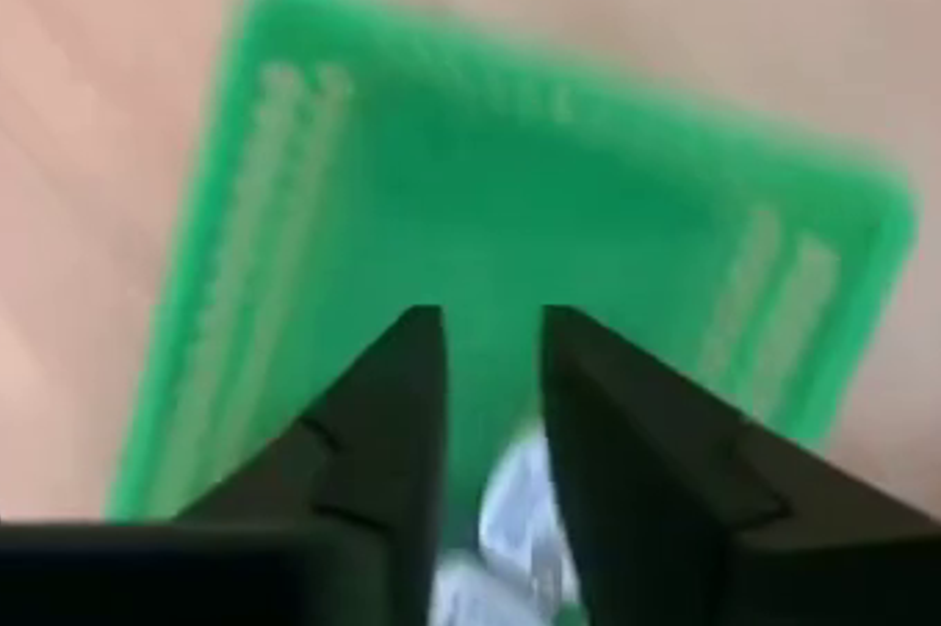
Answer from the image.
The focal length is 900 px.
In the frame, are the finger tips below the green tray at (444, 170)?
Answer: Yes.
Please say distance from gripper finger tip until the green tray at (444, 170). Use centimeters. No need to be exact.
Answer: I estimate 10cm.
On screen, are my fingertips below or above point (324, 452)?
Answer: In the photo, the fingertips are above point (324, 452).
